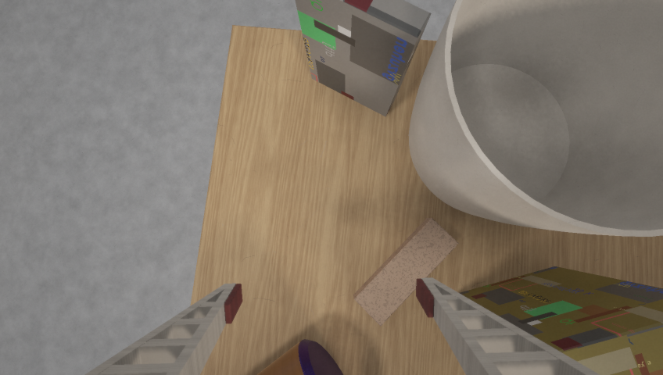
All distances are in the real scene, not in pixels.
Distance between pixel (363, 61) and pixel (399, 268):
15 cm
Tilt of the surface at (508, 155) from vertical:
90 deg
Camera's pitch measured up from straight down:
7 deg
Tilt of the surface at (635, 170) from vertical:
4 deg
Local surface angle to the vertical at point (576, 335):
0 deg
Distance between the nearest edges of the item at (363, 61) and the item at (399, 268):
9 cm
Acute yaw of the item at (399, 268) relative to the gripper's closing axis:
44 deg
